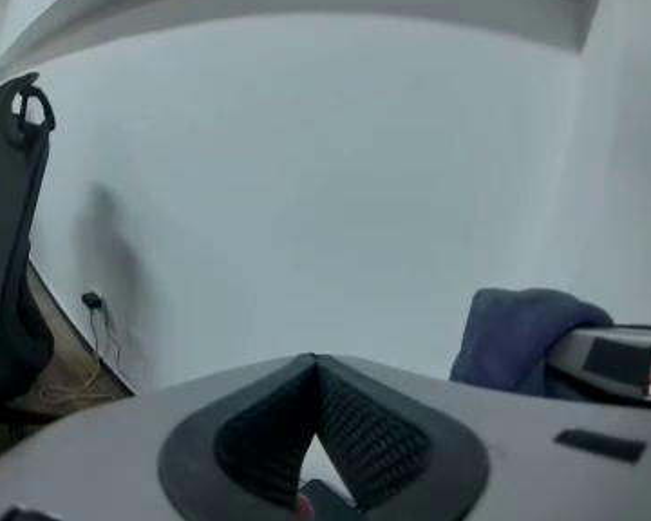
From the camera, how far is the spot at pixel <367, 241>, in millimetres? 438 millimetres
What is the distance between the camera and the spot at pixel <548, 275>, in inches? 13.7 inches
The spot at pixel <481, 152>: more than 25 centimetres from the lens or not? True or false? True
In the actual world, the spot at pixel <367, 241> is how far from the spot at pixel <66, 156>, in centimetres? 122.8 centimetres
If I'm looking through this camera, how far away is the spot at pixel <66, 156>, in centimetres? 78.8 centimetres
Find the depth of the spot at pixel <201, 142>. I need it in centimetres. 51.4 centimetres
